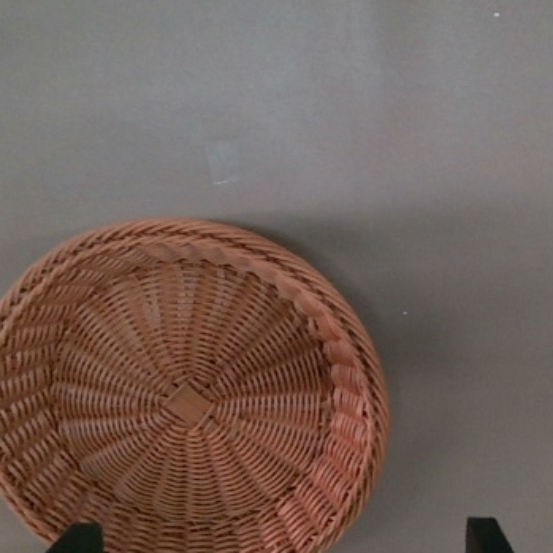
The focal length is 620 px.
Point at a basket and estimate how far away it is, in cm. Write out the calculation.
Position in the image: (179, 385)
Endpoints: (5, 298), (359, 512)
Apparent size = √((359 - 5)² + (512 - 298)²) = 414 px
True size ≈ 29.2 cm
Distance from the camera = focal length · true size / apparent size = 620 · 29.2 / 414 = 43.7 cm
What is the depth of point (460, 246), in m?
0.47
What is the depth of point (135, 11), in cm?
42.4
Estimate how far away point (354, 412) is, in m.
0.45
